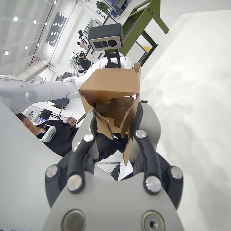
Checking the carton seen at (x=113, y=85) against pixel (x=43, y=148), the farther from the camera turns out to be pixel (x=43, y=148).
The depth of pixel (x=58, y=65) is 5904 mm.
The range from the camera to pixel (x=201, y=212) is 218 mm.
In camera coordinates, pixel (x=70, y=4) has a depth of 4623 mm.
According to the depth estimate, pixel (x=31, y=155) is 264 mm from the camera.
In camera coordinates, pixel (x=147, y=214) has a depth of 50 mm.
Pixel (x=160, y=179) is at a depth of 61 mm.
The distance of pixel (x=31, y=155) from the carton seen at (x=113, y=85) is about 282 mm.
